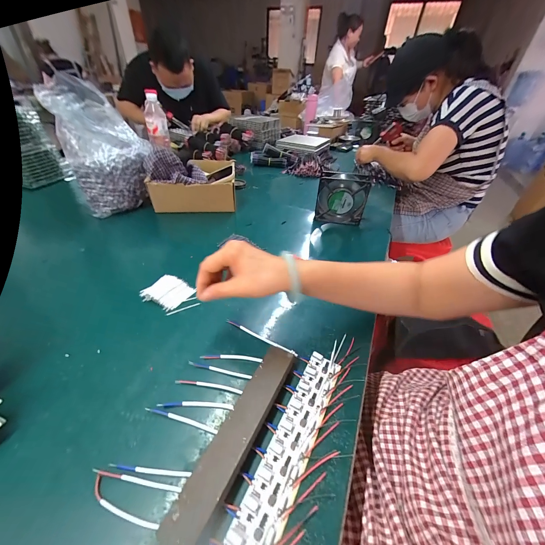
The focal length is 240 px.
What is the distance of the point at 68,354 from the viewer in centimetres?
33.1

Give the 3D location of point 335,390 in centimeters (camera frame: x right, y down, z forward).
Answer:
(7.9, 14.8, 30.5)

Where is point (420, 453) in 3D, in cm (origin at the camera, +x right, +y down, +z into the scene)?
(18.3, 22.3, 29.9)

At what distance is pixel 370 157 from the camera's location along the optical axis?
104.0 cm

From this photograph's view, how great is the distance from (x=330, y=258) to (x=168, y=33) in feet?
3.00

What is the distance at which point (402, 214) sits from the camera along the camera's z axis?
1.02 m

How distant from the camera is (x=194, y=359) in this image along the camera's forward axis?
330mm

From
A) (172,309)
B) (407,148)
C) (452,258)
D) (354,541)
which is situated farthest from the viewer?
(407,148)

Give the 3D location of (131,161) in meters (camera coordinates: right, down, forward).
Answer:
(-0.337, -0.264, 0.577)

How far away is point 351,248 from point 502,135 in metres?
0.70

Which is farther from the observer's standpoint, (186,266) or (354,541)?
(186,266)

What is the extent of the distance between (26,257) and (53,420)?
27.11 inches

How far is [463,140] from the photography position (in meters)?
0.83

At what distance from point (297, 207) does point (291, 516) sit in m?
0.64

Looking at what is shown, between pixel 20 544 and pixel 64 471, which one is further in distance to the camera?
pixel 64 471

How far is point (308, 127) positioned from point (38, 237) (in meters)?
1.41

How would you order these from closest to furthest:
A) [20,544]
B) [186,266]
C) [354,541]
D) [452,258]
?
1. [20,544]
2. [354,541]
3. [452,258]
4. [186,266]

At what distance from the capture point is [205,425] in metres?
0.27

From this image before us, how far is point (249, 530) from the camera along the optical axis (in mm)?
209

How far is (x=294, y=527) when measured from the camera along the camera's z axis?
211mm

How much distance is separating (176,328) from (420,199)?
3.530 feet

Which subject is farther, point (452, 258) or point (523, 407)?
point (452, 258)

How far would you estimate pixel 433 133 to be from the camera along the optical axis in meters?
0.80
